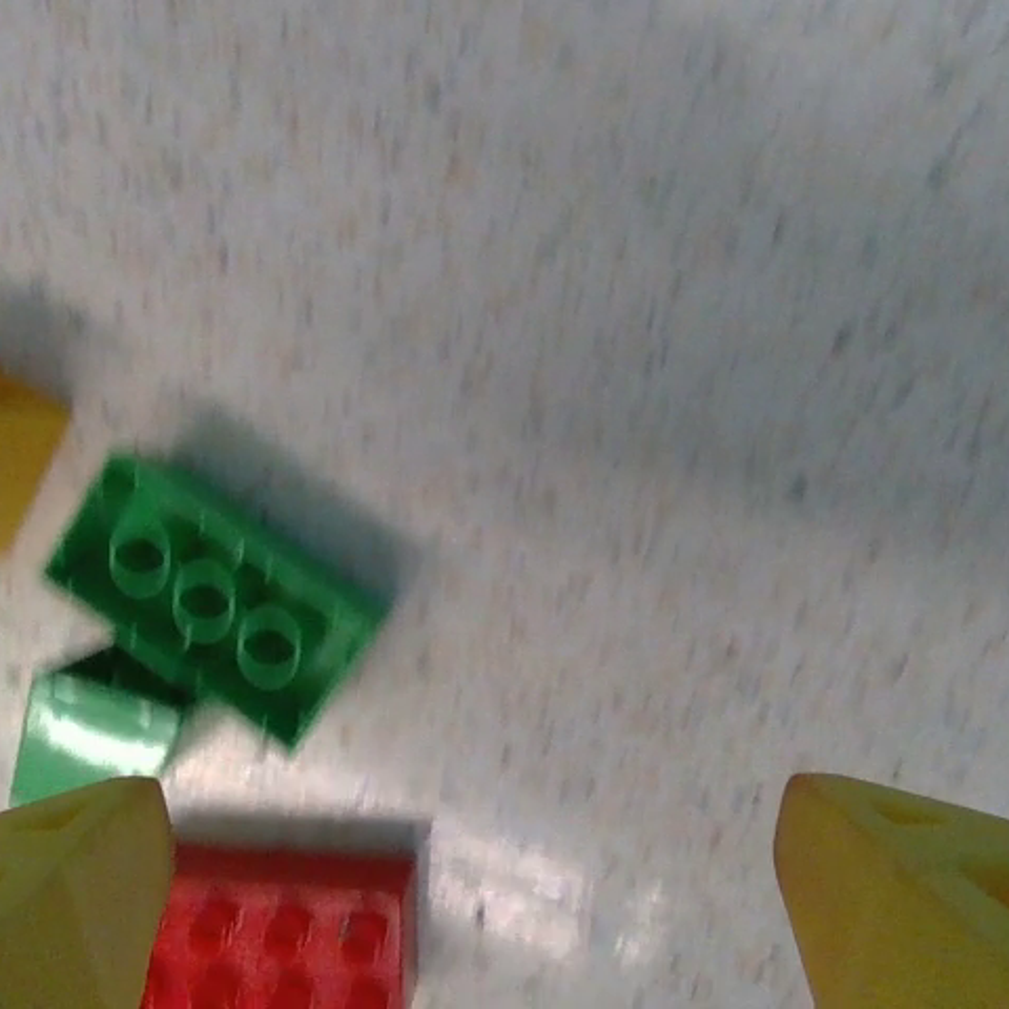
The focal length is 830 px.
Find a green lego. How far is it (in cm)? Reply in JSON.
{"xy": [219, 604], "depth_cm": 16.7}
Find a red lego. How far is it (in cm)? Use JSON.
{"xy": [268, 930], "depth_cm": 17.0}
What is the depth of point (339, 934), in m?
0.169
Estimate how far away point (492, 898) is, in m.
0.182
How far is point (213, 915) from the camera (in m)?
0.171
